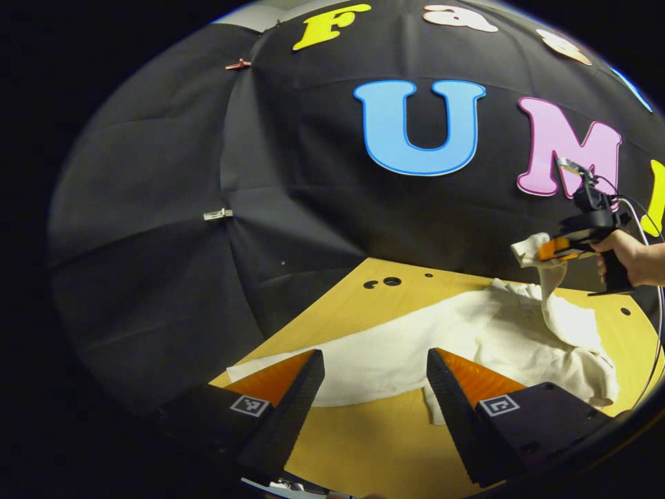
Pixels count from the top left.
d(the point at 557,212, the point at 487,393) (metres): 0.58
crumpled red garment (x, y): not visible
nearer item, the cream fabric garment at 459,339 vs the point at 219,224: cream fabric garment at 459,339
